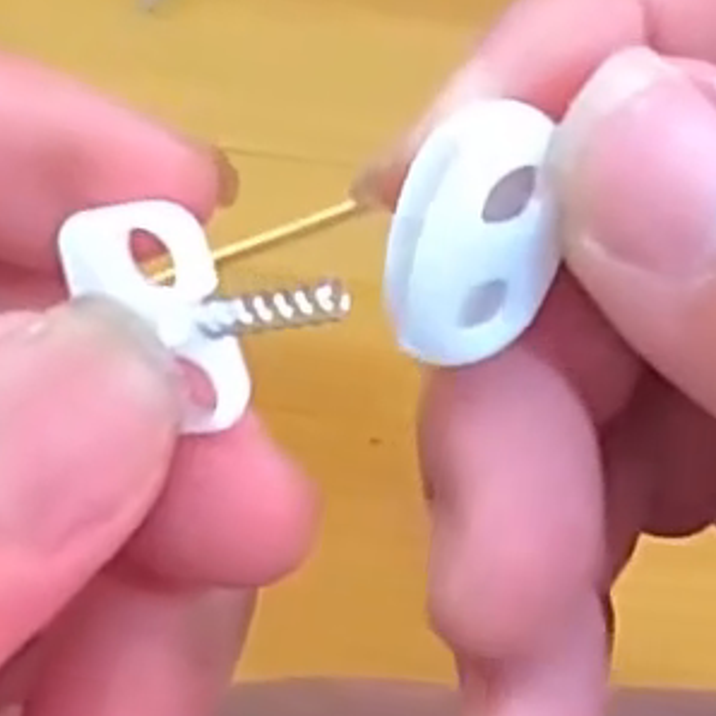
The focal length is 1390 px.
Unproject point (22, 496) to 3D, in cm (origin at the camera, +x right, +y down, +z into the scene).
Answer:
(-2.3, 1.0, 9.9)

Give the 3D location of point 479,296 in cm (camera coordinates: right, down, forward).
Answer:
(1.0, -0.5, 11.0)

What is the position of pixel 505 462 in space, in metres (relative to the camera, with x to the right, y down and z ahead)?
(0.012, 0.009, 0.115)

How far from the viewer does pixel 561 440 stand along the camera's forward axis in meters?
0.116

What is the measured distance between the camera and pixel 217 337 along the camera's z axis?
103 mm

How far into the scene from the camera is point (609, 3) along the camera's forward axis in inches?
4.31

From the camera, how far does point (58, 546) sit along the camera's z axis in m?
0.102

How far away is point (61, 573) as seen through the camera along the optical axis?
0.103m

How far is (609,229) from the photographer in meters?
0.105

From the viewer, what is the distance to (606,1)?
109 mm

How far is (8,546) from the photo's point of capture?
0.099 meters

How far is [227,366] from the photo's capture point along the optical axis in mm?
104
